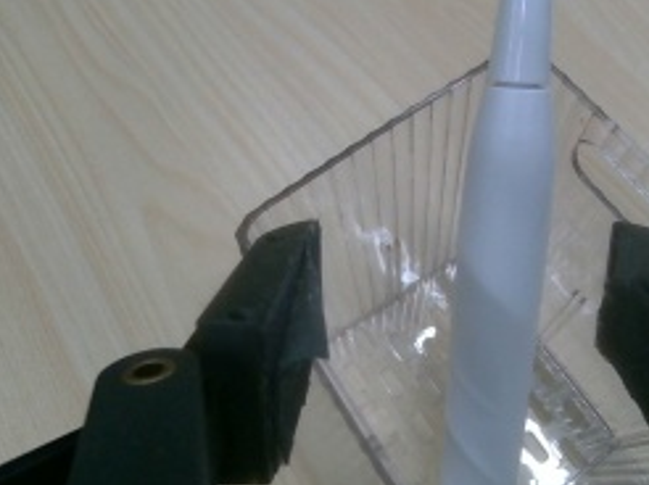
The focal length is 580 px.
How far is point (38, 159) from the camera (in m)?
0.26
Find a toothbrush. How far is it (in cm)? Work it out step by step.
Location: (510, 159)
Endpoints: (459, 220), (548, 228)
Size in the image = √((548 − 459)² + (228 − 220)²) = 89 px
Real size ≈ 2.3 cm
Depth = focal length × real size ÷ size in the image = 580 × 2.3 ÷ 89 = 15.0 cm
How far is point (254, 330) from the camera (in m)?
0.07
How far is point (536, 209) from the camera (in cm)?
14.5
